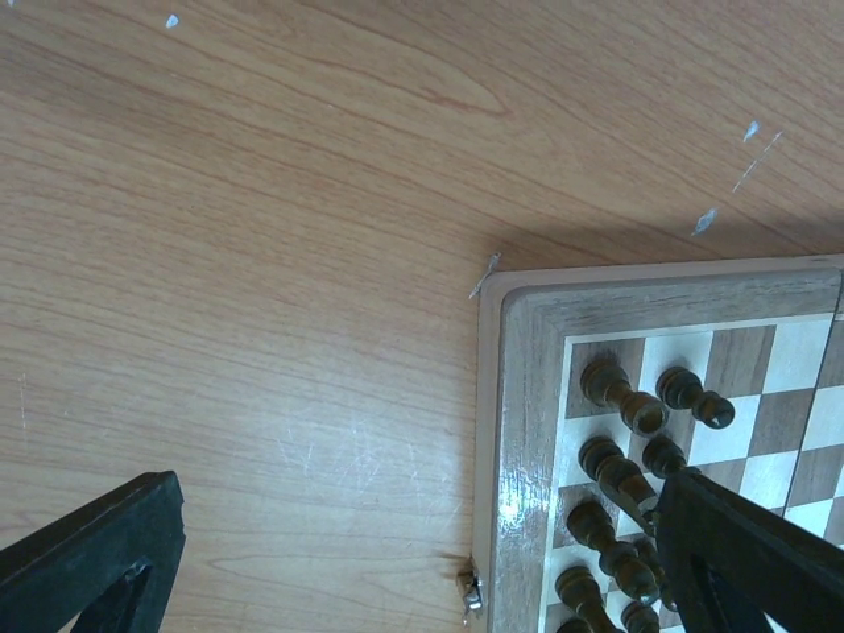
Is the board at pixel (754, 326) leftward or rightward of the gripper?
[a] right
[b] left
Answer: [a]
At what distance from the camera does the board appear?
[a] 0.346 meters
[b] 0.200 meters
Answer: [b]
